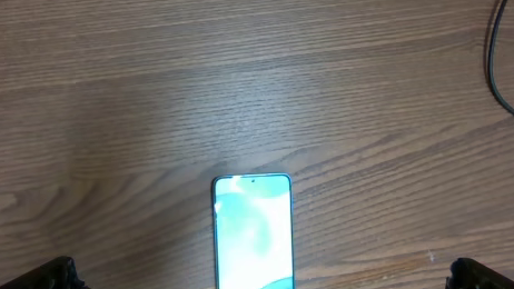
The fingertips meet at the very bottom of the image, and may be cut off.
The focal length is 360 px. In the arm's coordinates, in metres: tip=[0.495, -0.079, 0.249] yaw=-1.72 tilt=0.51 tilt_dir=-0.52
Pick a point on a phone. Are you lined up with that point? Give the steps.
Phone: at (251, 199)
Going straight down, the gripper lands at: (199, 191)
Error right in the picture ≈ 0.049 m
Error up in the picture ≈ -0.007 m
Picture right, in the arm's axes = (cos(yaw), sin(yaw)) = (cos(-1.72), sin(-1.72)) = (-0.149, -0.989)
Picture up, in the arm's axes = (-sin(yaw), cos(yaw)) = (0.989, -0.149)
Move = error right × picture right + error up × picture up = 0.049 × (-0.149, -0.989) + (-0.007) × (0.989, -0.149) = (-0.014, -0.047) m
Goal = tip + move = (0.495, -0.079) + (-0.014, -0.047) = (0.481, -0.126) m
Length of the move = √((-0.014)² + (-0.047)²) = 0.049 m
Lined up (within 0.02 m)? 0.049 ≥ 0.02, so no
